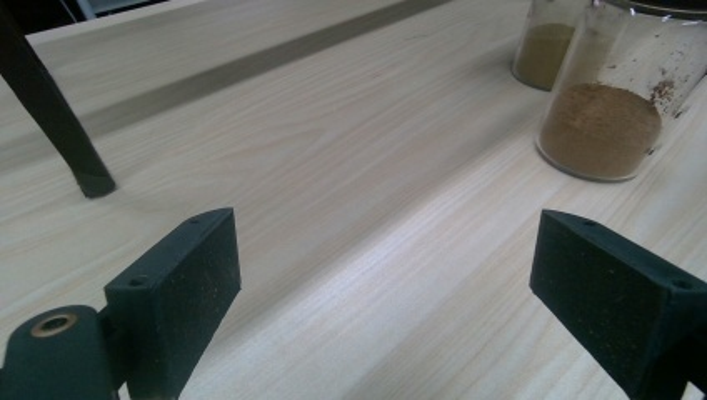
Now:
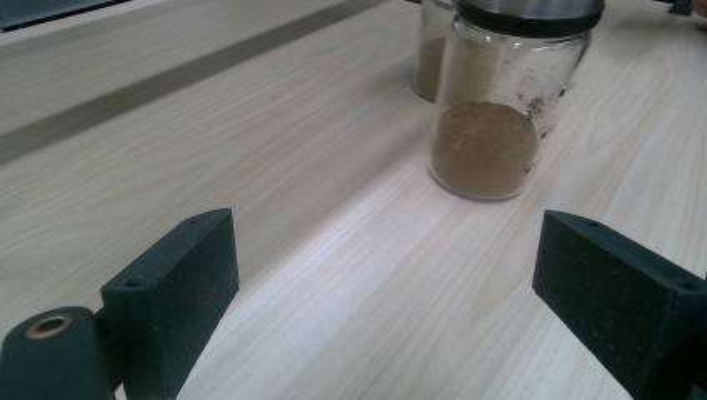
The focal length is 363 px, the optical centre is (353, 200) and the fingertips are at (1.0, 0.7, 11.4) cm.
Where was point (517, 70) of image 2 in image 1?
[646, 51]
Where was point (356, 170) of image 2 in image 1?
[463, 144]
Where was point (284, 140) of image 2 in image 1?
[391, 113]
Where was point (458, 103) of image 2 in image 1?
[574, 85]
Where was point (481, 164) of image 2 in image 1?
[601, 142]
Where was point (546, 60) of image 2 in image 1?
[682, 40]
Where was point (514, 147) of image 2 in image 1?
[637, 128]
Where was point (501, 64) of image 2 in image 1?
[628, 44]
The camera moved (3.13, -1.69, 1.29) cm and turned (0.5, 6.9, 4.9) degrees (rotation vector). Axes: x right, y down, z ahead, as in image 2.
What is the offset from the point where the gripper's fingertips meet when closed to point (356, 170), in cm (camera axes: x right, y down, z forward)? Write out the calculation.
Match in image 1: (463, 144)
Lens distortion: small
Without the rotation = (463, 144) rotated by (-0.5, -6.9, -4.9) degrees = (412, 142)
Disparity in x = 412 - 356 = 56 px
Pixels from centre = 412 - 353 = 59 px
Depth = (focal length * move right - pixels from centre * move ahead) / disparity = (363 * 3.13 - 59 * 1.29) / 56 = (1136.19 - 76.11) / 56 = 1060.08 / 56 = 18.9 cm
Right of the camera = (x - centre x) * depth / focal length = (356 - 353) * 18.9 / 363 = 0.2 cm
Down from the camera = (y - centre y) * depth / focal length = (170 - 200) * 18.9 / 363 = -1.6 cm
Offset = (right, down, depth) - fingertips = (0.2, -1.6, 18.9) - (1.0, 0.7, 11.4) = (-0.8, -2.3, 7.5) cm
Would the fingertips close on that exact spot? no
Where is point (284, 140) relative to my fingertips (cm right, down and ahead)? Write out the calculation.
Match in image 1: (391, 113)
Lens distortion: small
Without the rotation = (391, 113) rotated by (-0.5, -6.9, -4.9) degrees = (340, 116)
Disparity in x = 340 - 284 = 56 px
Pixels from centre = 340 - 353 = -13 px
Depth = (focal length * move right - pixels from centre * move ahead) / disparity = (363 * 3.13 - (-13) * 1.29) / 56 = (1136.19 - (-16.77)) / 56 = 1152.96 / 56 = 20.6 cm
Right of the camera = (x - centre x) * depth / focal length = (284 - 353) * 20.6 / 363 = -3.9 cm
Down from the camera = (y - centre y) * depth / focal length = (140 - 200) * 20.6 / 363 = -3.4 cm
Offset = (right, down, depth) - fingertips = (-3.9, -3.4, 20.6) - (1.0, 0.7, 11.4) = (-4.9, -4.1, 9.2) cm
Would the fingertips close on that exact spot? no
